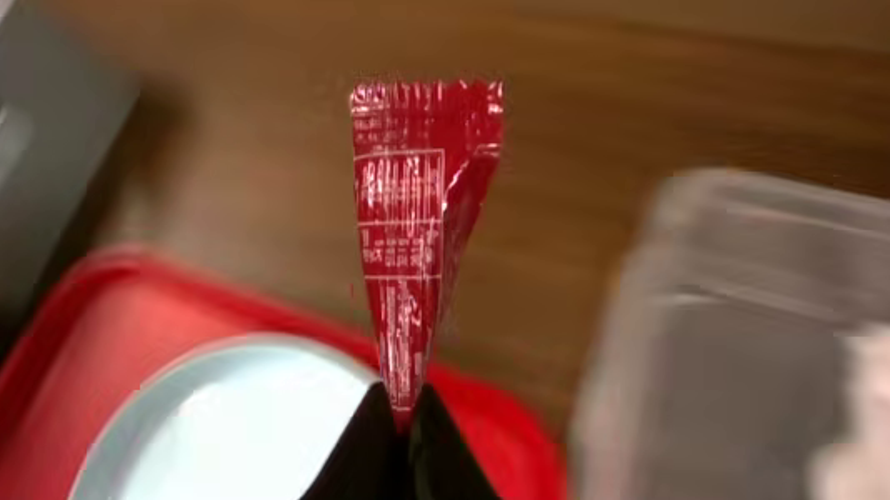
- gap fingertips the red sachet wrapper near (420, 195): 38 millimetres
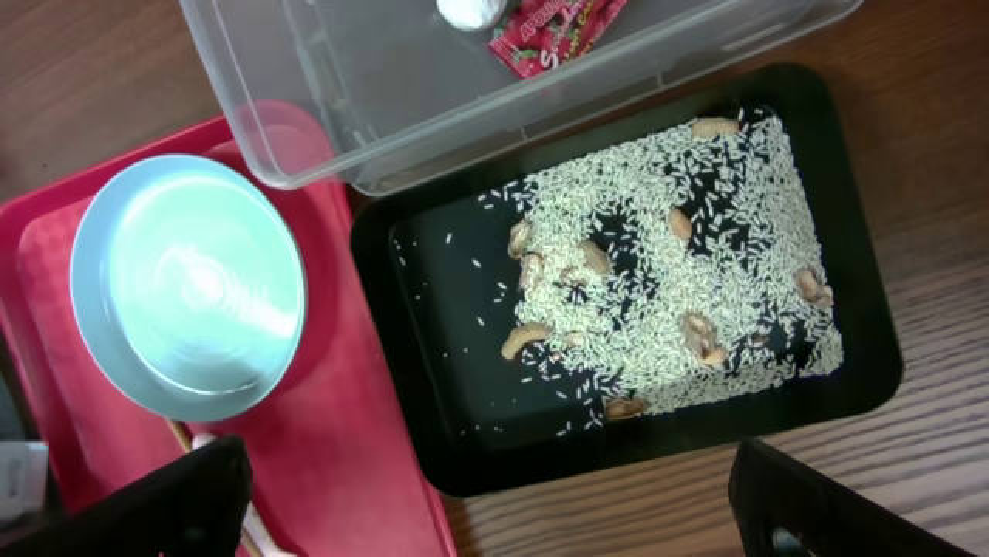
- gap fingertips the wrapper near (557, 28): 266 millimetres
